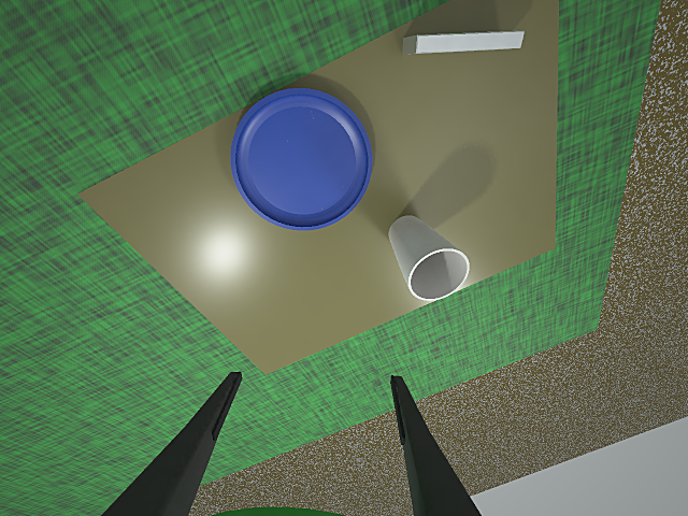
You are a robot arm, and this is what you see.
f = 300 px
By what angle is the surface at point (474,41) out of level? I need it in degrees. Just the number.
0

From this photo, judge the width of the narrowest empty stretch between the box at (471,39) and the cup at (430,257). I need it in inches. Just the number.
6.0

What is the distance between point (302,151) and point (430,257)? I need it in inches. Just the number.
7.1

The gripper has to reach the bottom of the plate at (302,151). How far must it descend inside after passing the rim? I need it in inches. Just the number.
0.4

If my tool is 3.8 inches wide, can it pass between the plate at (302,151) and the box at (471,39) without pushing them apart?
Nope

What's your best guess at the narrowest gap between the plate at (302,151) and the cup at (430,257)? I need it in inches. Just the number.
2.1

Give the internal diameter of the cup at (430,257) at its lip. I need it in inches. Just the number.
2.2

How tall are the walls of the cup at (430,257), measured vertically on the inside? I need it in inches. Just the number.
3.5

